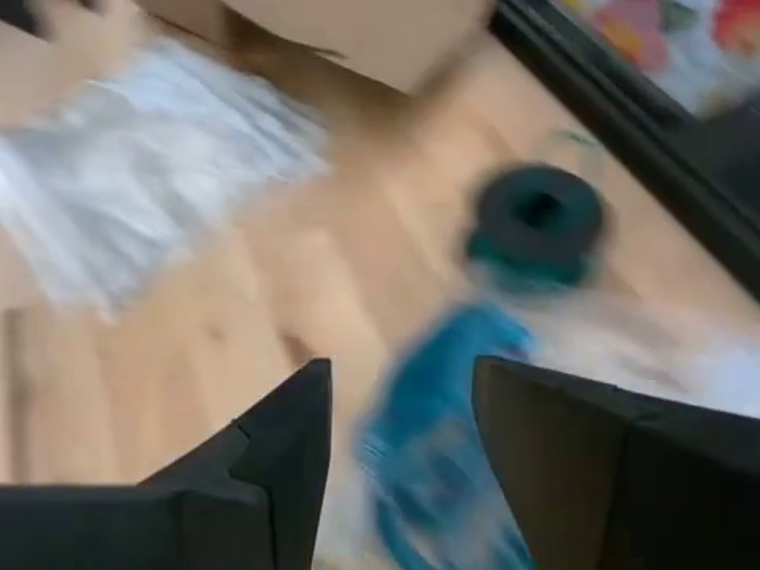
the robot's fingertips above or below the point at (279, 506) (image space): Above
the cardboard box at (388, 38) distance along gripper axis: 10 inches
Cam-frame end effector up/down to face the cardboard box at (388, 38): Up
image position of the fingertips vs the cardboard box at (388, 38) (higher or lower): Lower
